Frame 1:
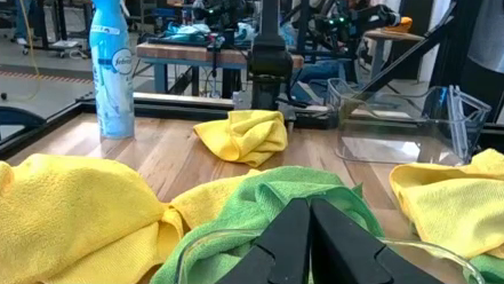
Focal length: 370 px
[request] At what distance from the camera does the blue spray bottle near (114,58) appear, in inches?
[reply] 23.7
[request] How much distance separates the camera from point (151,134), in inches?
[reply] 26.6
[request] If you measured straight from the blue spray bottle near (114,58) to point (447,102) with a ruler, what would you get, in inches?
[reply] 24.1
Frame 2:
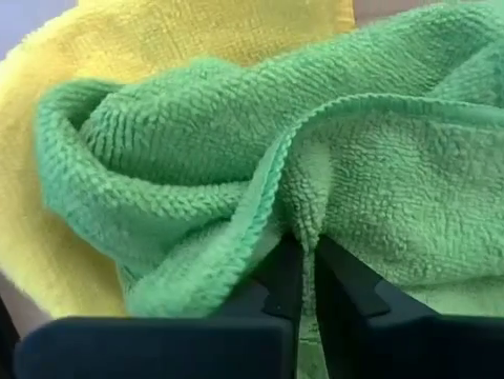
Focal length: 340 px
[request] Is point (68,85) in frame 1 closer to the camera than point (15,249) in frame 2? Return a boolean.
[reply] False
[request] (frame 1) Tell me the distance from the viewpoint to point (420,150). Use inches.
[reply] 24.8
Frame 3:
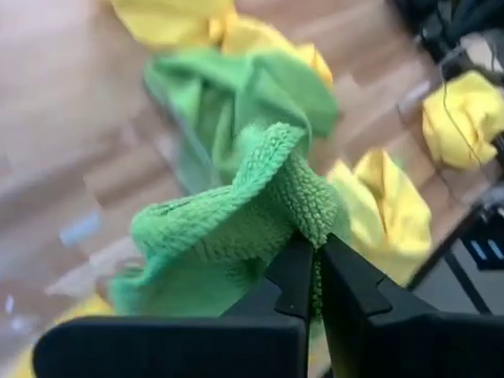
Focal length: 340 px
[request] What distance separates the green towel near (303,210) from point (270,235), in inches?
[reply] 0.6
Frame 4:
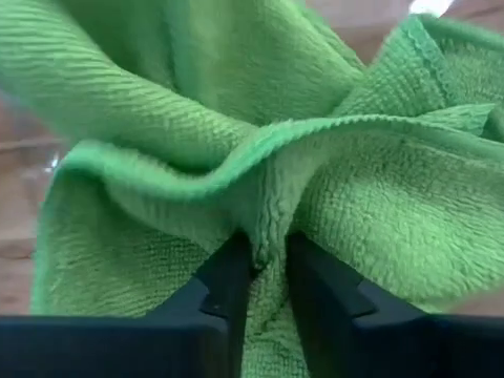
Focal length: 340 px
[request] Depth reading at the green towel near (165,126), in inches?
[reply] 3.8
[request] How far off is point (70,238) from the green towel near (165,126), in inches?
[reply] 1.8
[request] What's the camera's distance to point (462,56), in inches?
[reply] 4.5
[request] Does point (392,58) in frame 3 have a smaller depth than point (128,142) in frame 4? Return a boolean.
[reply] False
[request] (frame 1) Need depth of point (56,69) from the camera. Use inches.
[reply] 176.4
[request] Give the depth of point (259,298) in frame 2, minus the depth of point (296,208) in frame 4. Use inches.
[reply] -1.3
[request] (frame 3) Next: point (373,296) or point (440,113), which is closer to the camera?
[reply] point (373,296)
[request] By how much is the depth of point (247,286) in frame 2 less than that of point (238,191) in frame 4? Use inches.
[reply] 0.9
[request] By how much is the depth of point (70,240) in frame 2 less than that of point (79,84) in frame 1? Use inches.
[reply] 158.4
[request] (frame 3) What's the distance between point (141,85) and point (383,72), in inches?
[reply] 15.7
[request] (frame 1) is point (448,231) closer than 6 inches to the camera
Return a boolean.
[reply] False
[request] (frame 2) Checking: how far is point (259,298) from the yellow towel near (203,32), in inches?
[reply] 3.4
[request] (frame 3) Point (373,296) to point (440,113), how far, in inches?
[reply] 22.2
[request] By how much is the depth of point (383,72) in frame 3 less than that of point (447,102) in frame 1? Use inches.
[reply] 5.0
